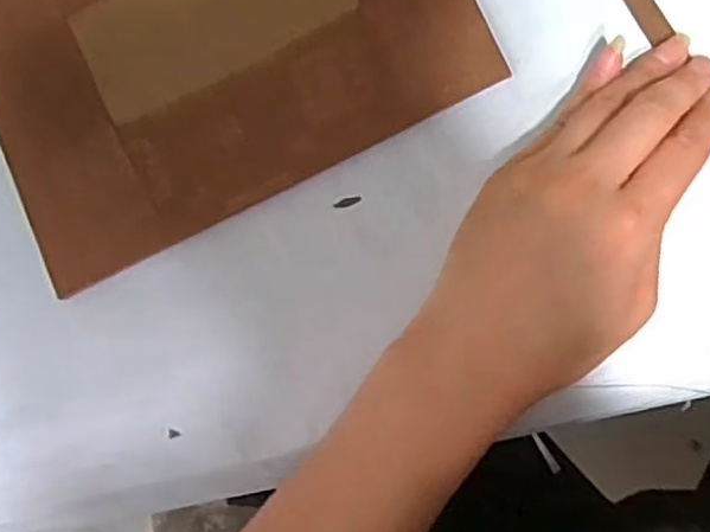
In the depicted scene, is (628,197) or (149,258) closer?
(628,197)

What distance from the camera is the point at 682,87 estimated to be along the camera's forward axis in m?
0.282

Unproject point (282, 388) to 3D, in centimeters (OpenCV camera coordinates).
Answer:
(-3.0, 5.4, 35.9)

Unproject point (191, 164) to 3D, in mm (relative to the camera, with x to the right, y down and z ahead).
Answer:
(-73, -49, 365)

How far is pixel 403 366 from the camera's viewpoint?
29.3 centimetres

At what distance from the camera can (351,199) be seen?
0.347m

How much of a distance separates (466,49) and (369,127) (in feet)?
0.184

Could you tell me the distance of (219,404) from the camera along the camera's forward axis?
36.6cm

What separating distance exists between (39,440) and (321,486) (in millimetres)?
152

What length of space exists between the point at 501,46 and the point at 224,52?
0.129m

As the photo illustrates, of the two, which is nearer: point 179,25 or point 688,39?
point 688,39

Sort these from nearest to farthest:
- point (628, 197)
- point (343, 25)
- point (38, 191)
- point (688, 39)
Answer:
point (628, 197) → point (688, 39) → point (343, 25) → point (38, 191)

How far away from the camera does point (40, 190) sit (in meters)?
0.382

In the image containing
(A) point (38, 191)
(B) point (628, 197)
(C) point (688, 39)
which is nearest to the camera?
(B) point (628, 197)

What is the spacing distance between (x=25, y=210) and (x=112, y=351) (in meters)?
0.081

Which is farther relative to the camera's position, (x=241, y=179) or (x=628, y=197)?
(x=241, y=179)

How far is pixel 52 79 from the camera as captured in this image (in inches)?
14.98

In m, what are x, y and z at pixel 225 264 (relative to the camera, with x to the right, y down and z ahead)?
(-0.056, -0.002, 0.359)

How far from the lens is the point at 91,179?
37.4 centimetres

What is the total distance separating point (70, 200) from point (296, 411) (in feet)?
0.478

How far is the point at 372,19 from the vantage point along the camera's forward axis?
340mm

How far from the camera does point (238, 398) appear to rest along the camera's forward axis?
36.4cm

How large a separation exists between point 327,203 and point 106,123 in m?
0.115
